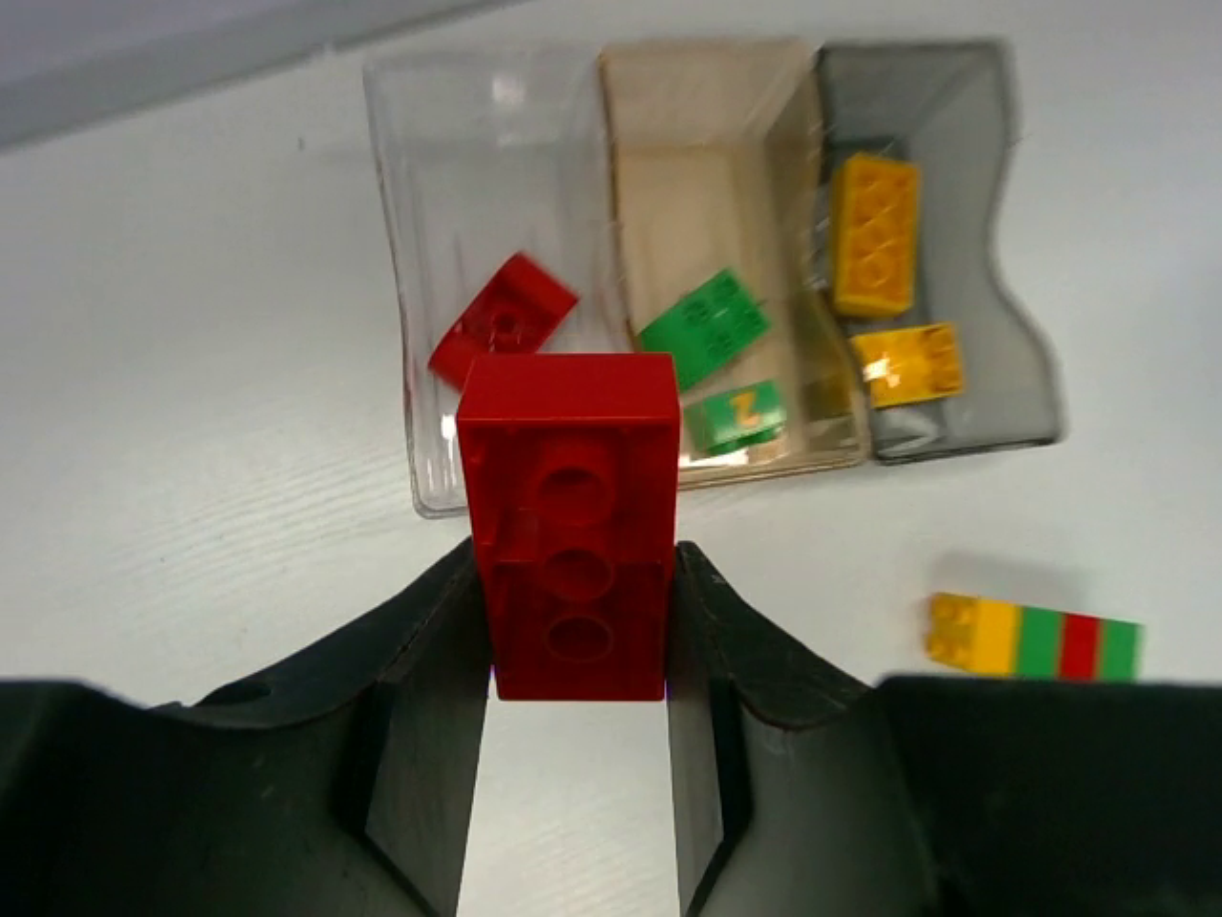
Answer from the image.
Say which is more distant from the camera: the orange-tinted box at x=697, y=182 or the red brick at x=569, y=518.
orange-tinted box

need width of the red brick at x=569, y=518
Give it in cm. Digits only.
3.0

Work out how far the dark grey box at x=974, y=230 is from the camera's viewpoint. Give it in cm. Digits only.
37.4

